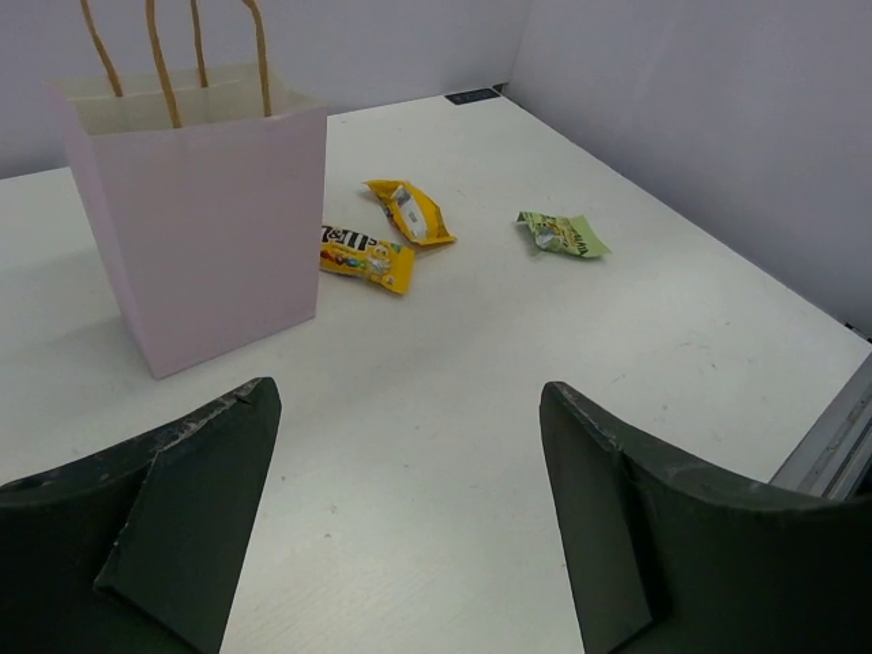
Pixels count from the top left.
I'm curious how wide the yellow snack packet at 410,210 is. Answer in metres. 0.049 metres
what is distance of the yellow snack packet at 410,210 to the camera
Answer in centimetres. 60.5 centimetres
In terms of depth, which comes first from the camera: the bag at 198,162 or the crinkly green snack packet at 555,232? the bag
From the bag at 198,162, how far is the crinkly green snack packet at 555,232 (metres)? 0.438 metres
